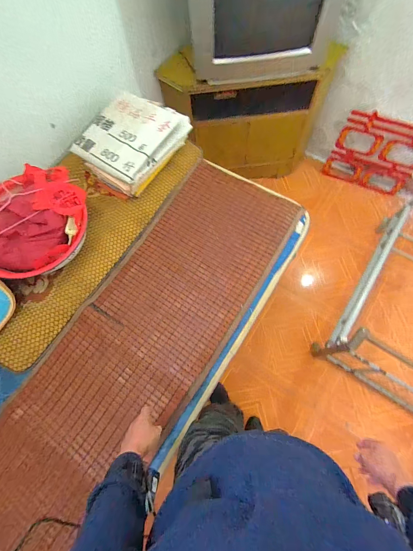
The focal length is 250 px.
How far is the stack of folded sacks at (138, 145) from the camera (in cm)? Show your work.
Endpoints: (169, 107), (102, 182)
Real size ≈ 38.1 cm
Apparent size = √((169 - 102)² + (182 - 107)²) = 101 px
Distance from the camera = focal length × real size / apparent size = 250 × 38.1 / 101 = 94.3 cm
